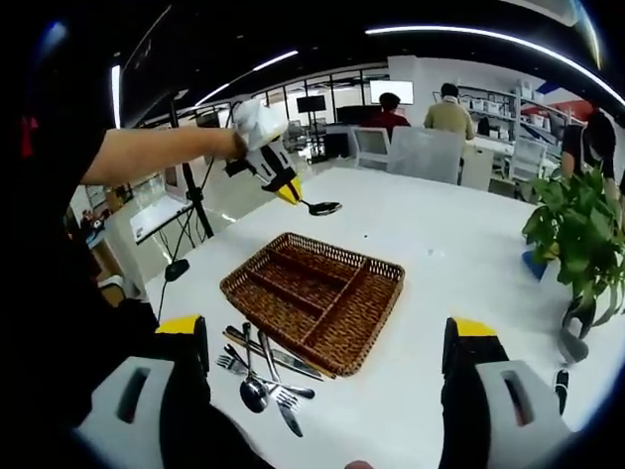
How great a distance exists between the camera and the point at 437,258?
19.08 inches

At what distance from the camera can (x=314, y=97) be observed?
3816 mm

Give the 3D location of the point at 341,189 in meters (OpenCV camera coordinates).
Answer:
(0.136, -0.208, 0.952)

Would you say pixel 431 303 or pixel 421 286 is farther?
pixel 421 286

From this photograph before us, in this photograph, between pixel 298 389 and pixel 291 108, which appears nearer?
pixel 298 389

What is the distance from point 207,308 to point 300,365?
28.1 cm

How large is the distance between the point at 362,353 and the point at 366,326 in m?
0.087

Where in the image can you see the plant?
[579,234]

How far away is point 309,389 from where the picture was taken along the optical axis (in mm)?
280

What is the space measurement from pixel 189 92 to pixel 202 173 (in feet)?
8.750

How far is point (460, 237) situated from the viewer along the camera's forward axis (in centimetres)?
53.2

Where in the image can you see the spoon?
(320,207)

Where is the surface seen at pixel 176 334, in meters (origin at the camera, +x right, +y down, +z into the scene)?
(-0.065, 0.048, 0.075)

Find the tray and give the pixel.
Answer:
[313, 298]

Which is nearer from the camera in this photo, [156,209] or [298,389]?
[298,389]

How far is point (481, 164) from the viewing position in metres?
1.903

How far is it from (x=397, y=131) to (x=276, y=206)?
2.845ft

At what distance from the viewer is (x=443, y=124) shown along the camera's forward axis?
1629mm

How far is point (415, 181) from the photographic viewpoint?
935 millimetres

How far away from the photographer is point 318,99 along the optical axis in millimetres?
3843
